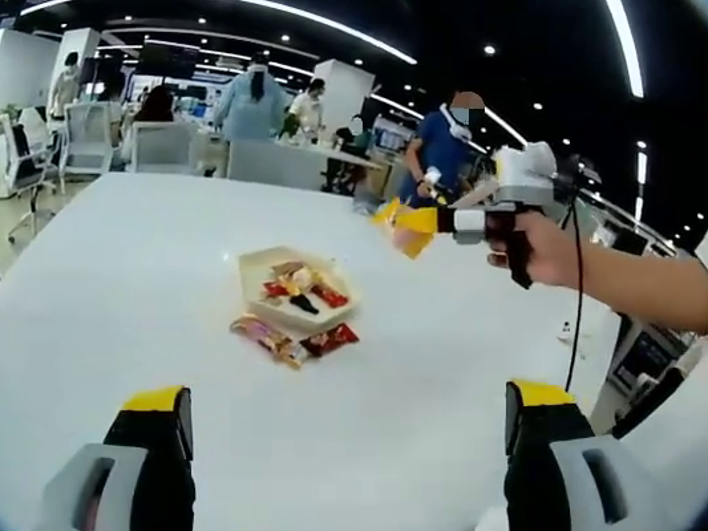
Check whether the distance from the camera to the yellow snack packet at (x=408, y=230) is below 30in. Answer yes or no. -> Yes.
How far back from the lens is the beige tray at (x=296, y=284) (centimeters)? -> About 45.2cm from the camera.
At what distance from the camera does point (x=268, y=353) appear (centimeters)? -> About 33.3cm from the camera.
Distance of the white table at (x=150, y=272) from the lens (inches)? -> About 14.7in.
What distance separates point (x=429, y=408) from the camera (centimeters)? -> I'd say 32.7cm.
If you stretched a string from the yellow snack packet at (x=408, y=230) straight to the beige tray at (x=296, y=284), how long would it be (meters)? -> Just about 0.224m.
